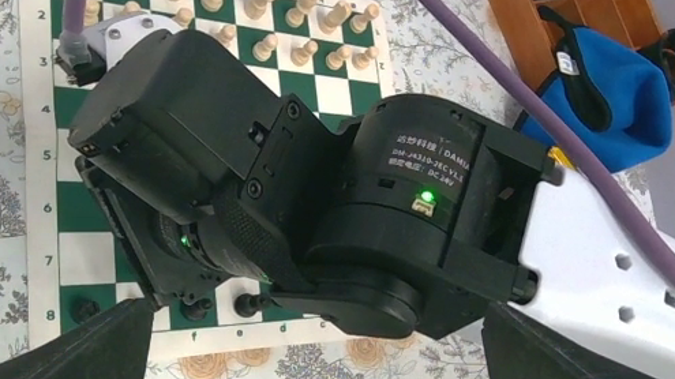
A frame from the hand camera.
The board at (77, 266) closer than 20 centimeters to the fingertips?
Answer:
No.
